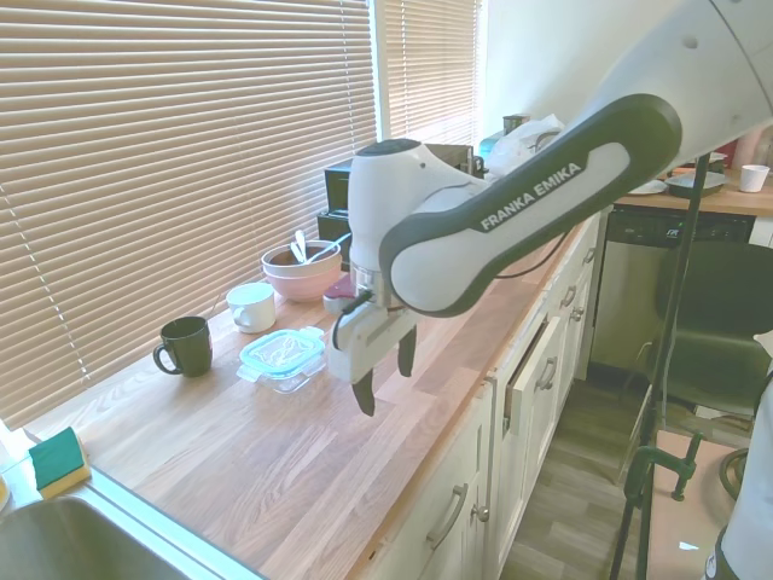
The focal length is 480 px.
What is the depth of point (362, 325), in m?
0.54
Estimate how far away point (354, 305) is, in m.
0.53
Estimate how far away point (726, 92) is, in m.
0.32
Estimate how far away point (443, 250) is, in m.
0.40
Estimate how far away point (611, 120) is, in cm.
32.9
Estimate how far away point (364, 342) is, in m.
0.55
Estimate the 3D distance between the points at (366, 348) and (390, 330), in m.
0.05
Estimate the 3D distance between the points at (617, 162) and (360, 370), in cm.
34.9
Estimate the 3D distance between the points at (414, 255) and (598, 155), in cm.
15.7
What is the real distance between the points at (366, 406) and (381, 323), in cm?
13.8
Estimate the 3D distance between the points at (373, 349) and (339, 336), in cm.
6.2
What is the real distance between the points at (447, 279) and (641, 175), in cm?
16.1
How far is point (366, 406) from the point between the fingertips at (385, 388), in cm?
4.8
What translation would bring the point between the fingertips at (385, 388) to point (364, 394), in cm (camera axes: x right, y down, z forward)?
-2.9, -0.3, -5.4
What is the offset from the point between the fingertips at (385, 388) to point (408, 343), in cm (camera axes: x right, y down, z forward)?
3.2, -6.5, -0.6
